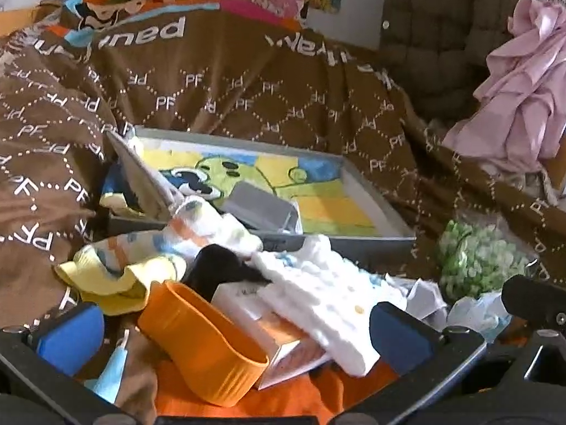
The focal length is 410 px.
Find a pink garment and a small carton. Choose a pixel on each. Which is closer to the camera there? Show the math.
Pink garment: pixel (557, 70), depth ~ 58.0 cm
Small carton: pixel (291, 350), depth ~ 27.5 cm
Depths: 27.5 < 58.0
Answer: small carton
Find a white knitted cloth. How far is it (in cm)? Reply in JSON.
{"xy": [318, 290], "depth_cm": 30.4}
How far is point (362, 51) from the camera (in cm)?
116.9
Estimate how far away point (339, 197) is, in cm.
60.6
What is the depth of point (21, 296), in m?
0.260
